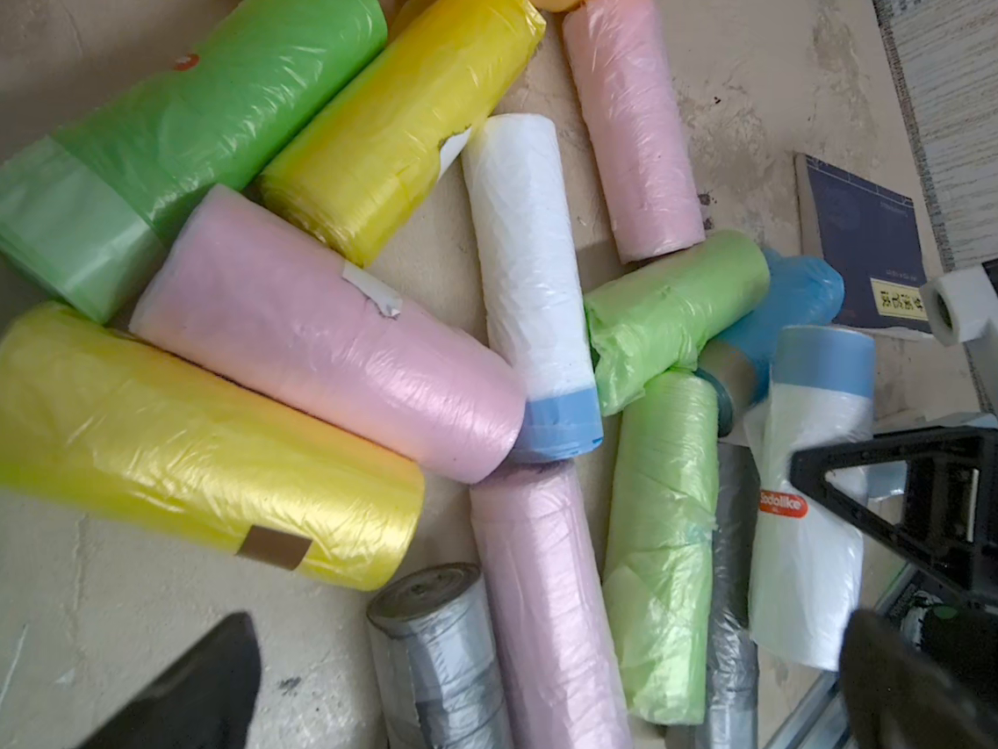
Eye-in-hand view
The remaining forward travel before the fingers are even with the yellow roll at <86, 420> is 0.063 meters.
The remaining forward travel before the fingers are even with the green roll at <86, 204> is 0.098 meters.
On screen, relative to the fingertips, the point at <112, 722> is lower.
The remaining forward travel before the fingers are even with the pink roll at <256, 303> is 0.099 meters.
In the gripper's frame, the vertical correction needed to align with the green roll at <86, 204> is 0.035 meters up.
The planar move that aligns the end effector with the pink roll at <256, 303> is 0.091 meters to the left and 0.006 meters up.
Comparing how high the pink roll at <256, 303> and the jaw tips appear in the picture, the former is higher.
